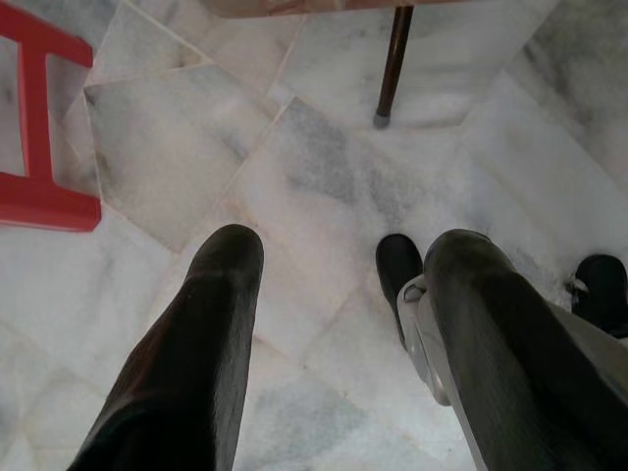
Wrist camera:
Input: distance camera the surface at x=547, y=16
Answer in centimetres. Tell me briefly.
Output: 60.8cm from the camera.
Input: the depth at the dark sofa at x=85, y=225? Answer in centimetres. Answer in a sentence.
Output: I can't find the dark sofa in this picture.
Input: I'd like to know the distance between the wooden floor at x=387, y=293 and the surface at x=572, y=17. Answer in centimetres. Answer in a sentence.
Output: I'd need a view that shows the wooden floor, and this one doesn't.
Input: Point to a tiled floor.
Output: x=324, y=177
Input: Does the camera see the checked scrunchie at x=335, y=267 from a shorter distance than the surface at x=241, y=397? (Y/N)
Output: I don't see any checked scrunchie in this image.
